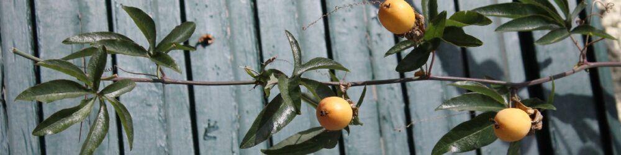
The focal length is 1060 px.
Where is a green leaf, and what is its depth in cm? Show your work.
Pixel: (54, 91)
Edge pixels: (15, 97), (90, 90)
Size in pixels = √((90 − 15)² + (97 − 90)²) = 75 px
Real size ≈ 8.7 cm
Depth = focal length × real size ÷ size in pixels = 1060 × 8.7 ÷ 75 = 123.0 cm
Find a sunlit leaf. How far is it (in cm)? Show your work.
Pixel: (64, 118)
Edge pixels: (32, 134), (94, 102)
Size in pixels = √((94 − 32)² + (134 − 102)²) = 70 px
Real size ≈ 8.3 cm
Depth = focal length × real size ÷ size in pixels = 1060 × 8.3 ÷ 70 = 125.7 cm
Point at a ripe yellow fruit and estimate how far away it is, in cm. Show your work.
Pixel: (512, 124)
Edge pixels: (494, 129), (530, 120)
Size in pixels = √((530 − 494)² + (129 − 120)²) = 37 px
Real size ≈ 4.5 cm
Depth = focal length × real size ÷ size in pixels = 1060 × 4.5 ÷ 37 = 128.9 cm
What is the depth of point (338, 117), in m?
1.198
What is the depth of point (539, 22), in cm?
154.4
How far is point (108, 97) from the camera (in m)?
1.254
